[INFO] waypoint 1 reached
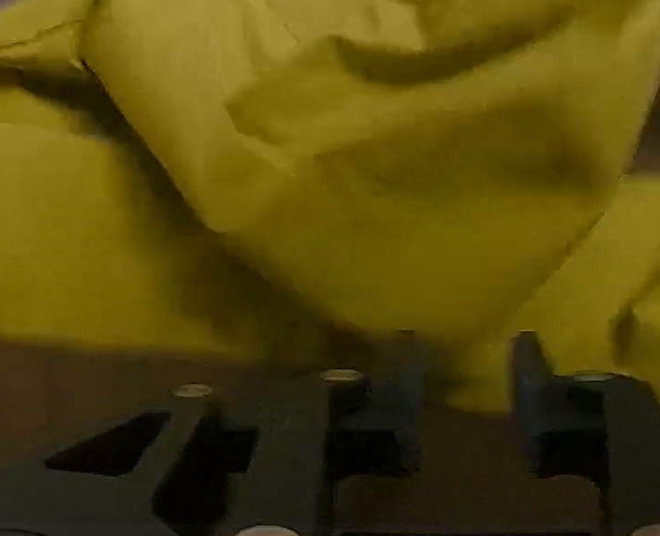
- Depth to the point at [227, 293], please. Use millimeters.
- 234 millimetres
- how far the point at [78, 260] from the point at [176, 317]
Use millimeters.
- 43 millimetres
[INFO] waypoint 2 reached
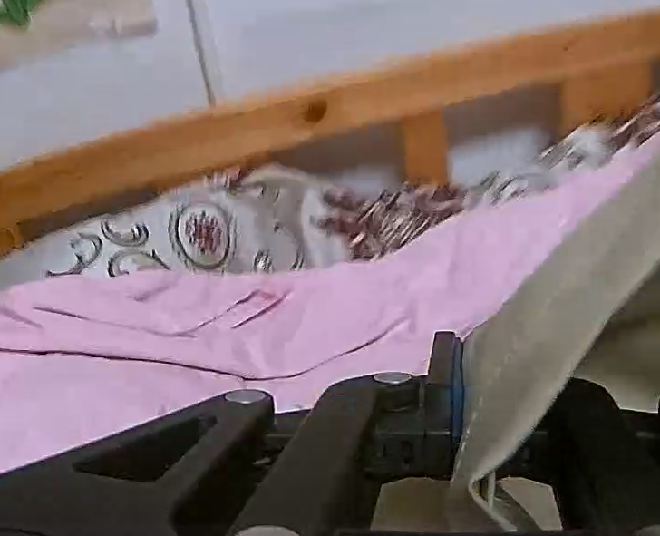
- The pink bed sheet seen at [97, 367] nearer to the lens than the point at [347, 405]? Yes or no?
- No
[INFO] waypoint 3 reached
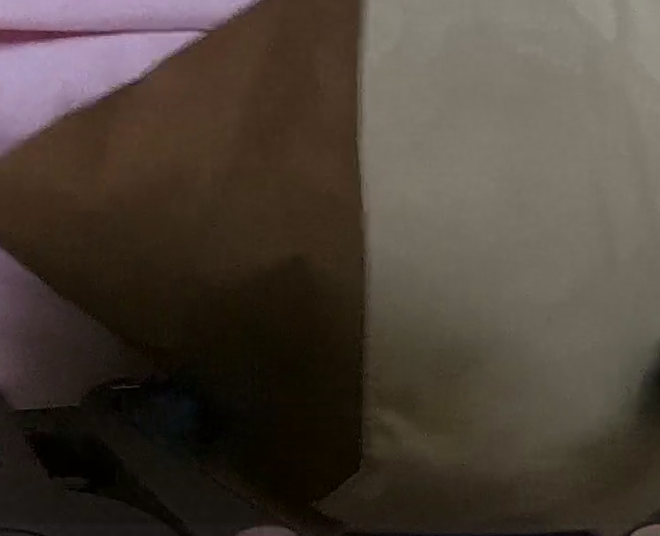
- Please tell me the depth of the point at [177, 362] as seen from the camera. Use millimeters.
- 123 millimetres
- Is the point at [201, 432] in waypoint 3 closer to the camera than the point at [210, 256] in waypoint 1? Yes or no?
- Yes
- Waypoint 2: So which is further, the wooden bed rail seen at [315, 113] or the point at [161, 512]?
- The wooden bed rail seen at [315, 113]
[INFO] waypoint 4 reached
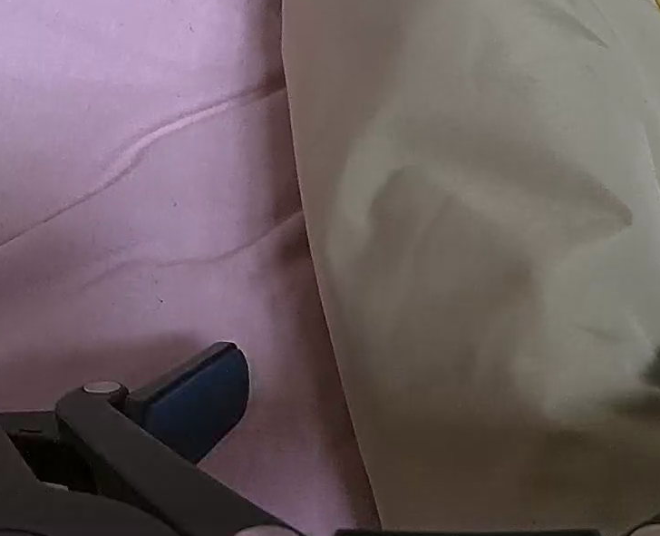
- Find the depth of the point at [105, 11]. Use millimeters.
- 208 millimetres
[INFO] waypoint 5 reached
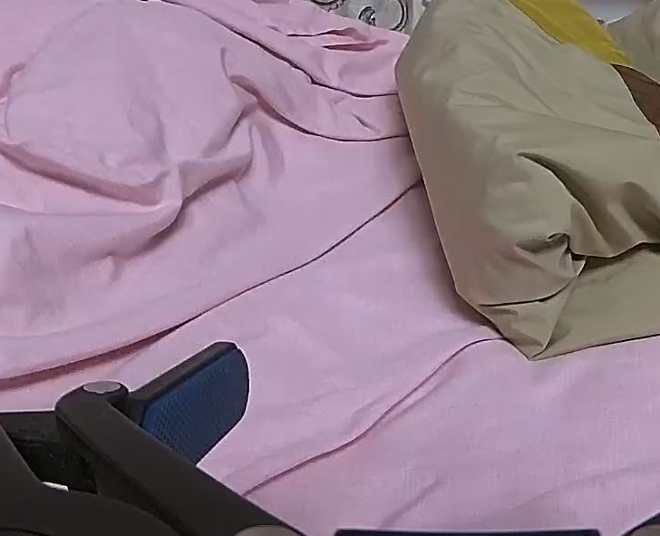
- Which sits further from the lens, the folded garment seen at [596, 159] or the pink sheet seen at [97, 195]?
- The pink sheet
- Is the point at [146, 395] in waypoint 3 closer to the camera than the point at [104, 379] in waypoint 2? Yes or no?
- Yes
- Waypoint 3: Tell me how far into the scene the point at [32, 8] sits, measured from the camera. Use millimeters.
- 139 millimetres
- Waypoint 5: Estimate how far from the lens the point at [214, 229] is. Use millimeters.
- 414 millimetres
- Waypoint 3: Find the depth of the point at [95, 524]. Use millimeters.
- 67 millimetres
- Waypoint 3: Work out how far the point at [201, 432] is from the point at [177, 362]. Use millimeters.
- 13 millimetres
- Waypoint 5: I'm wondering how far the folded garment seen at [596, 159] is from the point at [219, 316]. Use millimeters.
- 210 millimetres
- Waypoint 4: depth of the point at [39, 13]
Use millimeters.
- 198 millimetres
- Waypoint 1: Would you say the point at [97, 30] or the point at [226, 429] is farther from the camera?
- The point at [97, 30]
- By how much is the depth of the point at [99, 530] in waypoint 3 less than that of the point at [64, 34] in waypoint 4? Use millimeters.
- 134 millimetres
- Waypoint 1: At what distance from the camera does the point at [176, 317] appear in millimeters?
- 230 millimetres
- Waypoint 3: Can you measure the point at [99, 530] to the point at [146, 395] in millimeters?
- 44 millimetres
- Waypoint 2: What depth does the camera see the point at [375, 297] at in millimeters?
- 611 millimetres
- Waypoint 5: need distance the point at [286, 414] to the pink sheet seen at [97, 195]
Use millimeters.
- 166 millimetres
